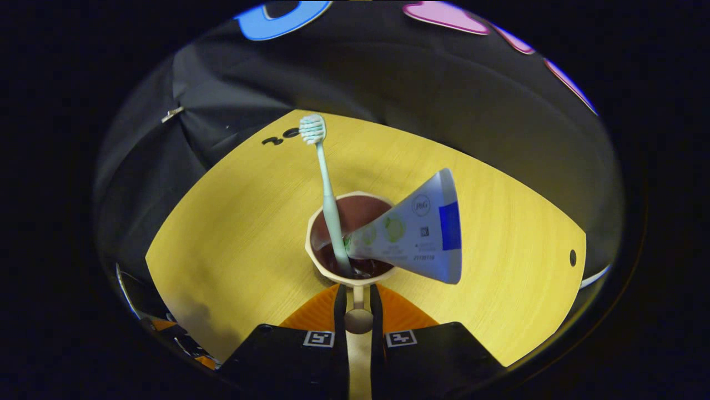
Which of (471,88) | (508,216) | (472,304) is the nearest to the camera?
(472,304)

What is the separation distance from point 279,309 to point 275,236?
0.405ft

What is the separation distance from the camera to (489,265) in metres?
0.191

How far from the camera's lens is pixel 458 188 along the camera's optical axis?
0.283m

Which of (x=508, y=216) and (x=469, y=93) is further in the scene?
(x=508, y=216)

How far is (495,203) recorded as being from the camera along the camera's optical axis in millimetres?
256

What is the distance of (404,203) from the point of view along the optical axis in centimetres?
8.0

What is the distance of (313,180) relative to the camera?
12.46 inches

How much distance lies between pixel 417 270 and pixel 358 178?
259 millimetres

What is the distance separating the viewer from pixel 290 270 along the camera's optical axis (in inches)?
8.50

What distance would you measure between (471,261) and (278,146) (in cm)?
48.1

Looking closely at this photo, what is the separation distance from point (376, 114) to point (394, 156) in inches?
5.98

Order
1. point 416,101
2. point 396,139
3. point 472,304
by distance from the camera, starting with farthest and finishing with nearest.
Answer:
point 396,139 → point 416,101 → point 472,304

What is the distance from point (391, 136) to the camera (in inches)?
15.18

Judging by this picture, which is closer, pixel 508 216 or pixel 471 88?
pixel 471 88

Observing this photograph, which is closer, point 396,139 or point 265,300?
point 265,300

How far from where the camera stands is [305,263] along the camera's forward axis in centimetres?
22.2

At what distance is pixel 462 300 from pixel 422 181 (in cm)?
22.9

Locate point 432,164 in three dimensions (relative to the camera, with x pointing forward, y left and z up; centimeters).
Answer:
(32.3, -15.3, 8.0)

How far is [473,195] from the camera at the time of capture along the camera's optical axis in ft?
0.886

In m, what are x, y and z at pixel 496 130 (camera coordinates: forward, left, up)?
(0.231, -0.262, 0.149)

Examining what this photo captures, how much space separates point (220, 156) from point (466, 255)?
937 mm

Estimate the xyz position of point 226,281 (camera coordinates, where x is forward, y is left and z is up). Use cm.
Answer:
(19.8, 20.4, -14.5)
